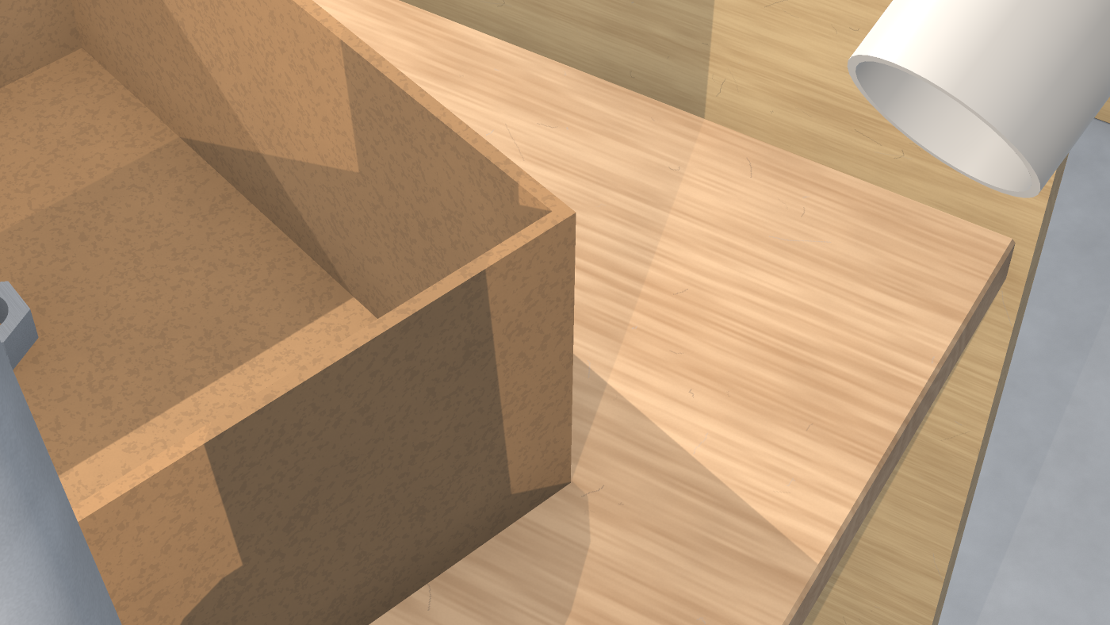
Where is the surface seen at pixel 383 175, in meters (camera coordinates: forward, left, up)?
(0.838, 0.074, 0.059)

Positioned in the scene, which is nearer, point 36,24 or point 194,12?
point 194,12

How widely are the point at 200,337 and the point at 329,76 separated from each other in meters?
0.16

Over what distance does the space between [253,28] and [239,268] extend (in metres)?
0.13

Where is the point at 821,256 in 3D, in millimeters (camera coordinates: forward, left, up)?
(957, -131, 28)

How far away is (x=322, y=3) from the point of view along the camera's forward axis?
1.09m

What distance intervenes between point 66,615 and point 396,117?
425mm

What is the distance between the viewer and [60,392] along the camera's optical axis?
0.89 metres

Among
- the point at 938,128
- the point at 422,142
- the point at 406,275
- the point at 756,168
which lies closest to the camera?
the point at 938,128

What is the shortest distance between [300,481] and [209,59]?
28.6 centimetres

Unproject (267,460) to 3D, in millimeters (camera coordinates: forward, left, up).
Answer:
(692, 103, -53)

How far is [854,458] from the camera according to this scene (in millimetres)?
873

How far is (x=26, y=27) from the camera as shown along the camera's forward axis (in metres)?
1.02

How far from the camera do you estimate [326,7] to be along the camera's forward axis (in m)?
1.08

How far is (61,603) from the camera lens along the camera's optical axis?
398 mm

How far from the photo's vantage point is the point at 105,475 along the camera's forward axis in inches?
33.87

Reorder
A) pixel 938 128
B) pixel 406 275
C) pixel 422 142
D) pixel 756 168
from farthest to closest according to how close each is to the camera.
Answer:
pixel 756 168 → pixel 406 275 → pixel 422 142 → pixel 938 128

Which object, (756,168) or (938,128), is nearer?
(938,128)

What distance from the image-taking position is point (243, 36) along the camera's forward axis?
0.88 m

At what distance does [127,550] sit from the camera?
667 millimetres

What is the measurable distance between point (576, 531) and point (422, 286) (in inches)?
5.05

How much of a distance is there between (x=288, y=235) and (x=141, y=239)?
7.2 cm
